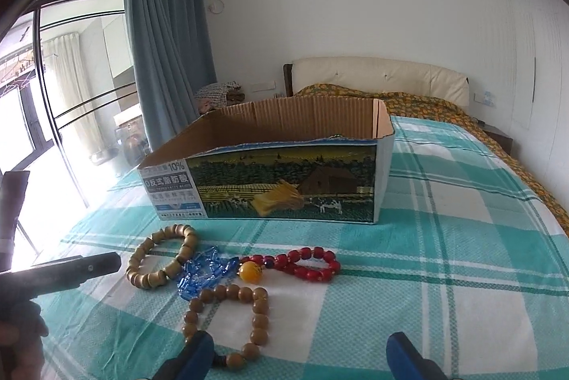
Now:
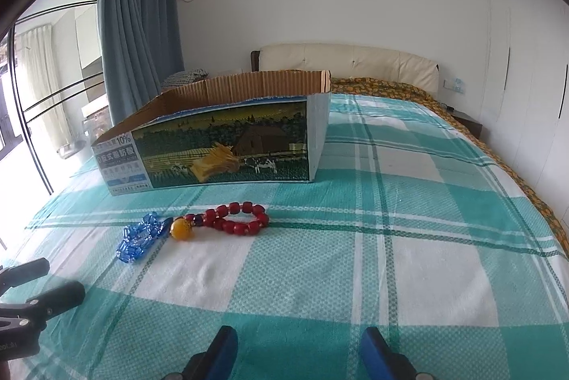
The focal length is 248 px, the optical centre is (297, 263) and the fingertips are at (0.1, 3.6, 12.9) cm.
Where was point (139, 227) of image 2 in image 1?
[199, 262]
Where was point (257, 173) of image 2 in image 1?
[322, 213]
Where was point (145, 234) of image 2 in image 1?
[208, 271]
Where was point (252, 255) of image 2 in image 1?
[327, 304]
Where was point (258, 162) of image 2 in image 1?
[323, 201]
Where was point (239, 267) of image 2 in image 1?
[316, 316]
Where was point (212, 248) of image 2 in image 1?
[285, 294]
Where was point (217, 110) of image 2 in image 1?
[285, 147]
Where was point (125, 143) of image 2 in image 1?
[178, 170]
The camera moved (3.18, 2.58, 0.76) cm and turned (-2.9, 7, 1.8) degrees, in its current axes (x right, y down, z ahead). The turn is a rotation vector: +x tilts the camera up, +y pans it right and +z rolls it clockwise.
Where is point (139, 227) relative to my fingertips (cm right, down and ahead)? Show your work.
In image 1: (199, 262)
Lens distortion: too large to triangulate
Depth by eye ≈ 18.8 cm
Right of the camera ≈ -14.3 cm
Down from the camera ≈ -3.3 cm
Offset = (right, down, depth) − fingertips = (-14.3, -3.3, 18.8) − (0.1, 3.6, 12.9) = (-14.4, -6.9, 5.9) cm
Is that point where the fingertips would close? no
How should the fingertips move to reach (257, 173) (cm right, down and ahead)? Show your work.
In image 1: (322, 213)
Lens distortion: too large to triangulate
Depth by eye ≈ 22.6 cm
Right of the camera ≈ -3.9 cm
Down from the camera ≈ -8.7 cm
Offset = (right, down, depth) − fingertips = (-3.9, -8.7, 22.6) − (0.1, 3.6, 12.9) = (-4.0, -12.3, 9.7) cm
Is that point where the fingertips would close? no
